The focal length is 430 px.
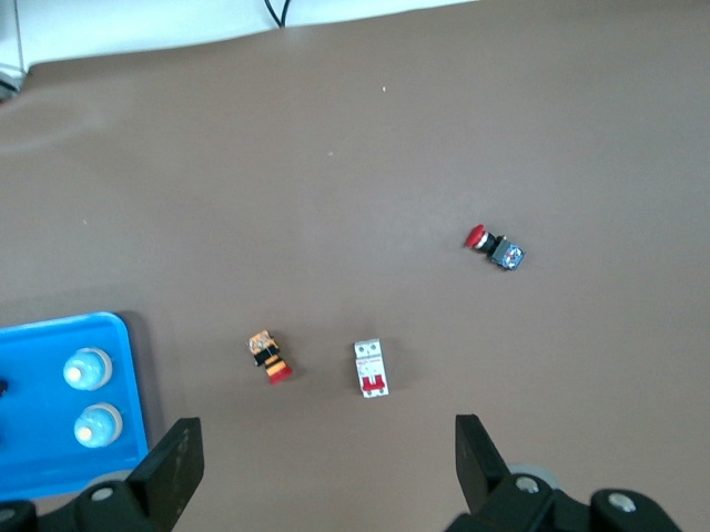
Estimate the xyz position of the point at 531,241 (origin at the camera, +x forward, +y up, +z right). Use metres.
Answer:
(0.642, 0.040, 0.261)

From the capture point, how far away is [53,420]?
2.218 ft

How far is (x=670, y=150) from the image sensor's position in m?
0.631

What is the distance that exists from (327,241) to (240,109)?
0.246 m

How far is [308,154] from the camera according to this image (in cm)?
65.8

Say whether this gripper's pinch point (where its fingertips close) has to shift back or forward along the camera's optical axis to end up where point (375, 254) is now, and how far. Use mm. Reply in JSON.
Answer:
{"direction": "forward", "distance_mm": 490}

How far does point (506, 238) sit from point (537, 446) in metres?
0.316

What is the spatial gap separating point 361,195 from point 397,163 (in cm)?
7.4

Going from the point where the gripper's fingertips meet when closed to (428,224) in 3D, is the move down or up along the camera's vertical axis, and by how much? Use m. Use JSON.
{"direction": "up", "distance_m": 0.125}

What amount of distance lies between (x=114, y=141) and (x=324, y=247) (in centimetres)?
37.4

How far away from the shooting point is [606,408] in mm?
638

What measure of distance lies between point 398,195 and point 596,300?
0.335 metres

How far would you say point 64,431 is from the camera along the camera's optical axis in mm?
675

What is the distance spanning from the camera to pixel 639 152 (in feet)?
2.076

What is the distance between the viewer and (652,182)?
63.2 cm

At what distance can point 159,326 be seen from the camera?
0.670m

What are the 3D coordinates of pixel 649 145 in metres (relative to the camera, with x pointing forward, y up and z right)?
(0.632, 0.182, 0.434)

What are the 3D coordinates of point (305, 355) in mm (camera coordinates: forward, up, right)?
(659, -134, -80)

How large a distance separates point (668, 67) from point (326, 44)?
20.08 inches

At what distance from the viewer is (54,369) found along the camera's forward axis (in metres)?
0.674

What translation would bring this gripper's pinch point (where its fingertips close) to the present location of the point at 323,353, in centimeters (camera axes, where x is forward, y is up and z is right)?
(49.4, -7.1, -4.1)

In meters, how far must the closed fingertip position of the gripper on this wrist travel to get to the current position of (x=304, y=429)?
0.536
